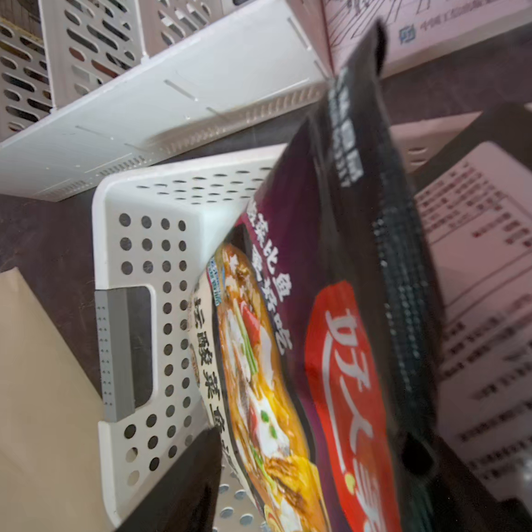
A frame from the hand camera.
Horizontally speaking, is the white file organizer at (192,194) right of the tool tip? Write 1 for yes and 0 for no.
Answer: 0
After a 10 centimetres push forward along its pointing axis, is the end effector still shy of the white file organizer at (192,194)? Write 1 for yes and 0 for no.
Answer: 1
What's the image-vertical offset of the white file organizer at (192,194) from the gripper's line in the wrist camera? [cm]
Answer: In the gripper's frame, the white file organizer at (192,194) sits relative to its pointing line, up or down, at 3.6 centimetres up.
